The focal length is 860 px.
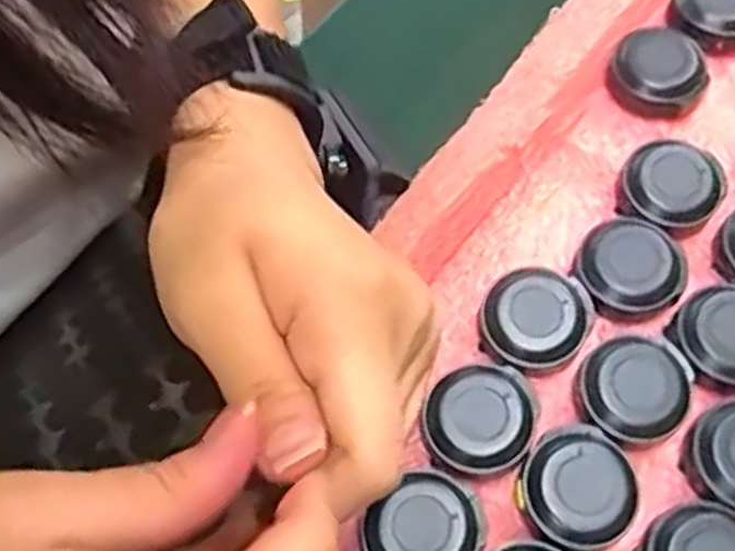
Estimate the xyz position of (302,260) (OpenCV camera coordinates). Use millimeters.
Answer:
(-14, -3, 183)

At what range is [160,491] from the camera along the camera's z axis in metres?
0.163

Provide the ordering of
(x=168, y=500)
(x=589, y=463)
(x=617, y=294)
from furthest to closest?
(x=617, y=294), (x=589, y=463), (x=168, y=500)

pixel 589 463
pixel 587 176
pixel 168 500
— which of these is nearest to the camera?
pixel 168 500

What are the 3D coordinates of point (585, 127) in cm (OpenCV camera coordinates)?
(6.9, -4.7, 26.8)

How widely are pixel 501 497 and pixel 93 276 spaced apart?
0.150m

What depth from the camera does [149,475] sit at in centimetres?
16.5

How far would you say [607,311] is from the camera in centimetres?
23.7

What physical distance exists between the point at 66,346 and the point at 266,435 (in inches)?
4.26

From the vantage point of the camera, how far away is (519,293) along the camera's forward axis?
23.2cm

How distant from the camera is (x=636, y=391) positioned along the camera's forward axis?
0.719 ft

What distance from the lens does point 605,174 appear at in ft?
0.860

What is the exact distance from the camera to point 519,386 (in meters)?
0.224

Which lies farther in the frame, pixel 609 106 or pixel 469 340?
pixel 609 106

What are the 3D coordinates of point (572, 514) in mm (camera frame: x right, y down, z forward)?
(50, 58, 207)

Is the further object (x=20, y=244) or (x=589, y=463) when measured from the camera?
(x=20, y=244)

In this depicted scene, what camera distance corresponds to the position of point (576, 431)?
21.8cm

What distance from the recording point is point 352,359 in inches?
7.00

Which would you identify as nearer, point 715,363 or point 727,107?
point 715,363

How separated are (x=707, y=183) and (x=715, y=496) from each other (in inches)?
3.55

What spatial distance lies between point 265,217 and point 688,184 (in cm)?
12.9

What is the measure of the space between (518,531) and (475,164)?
0.344ft

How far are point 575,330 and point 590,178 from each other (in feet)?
0.187
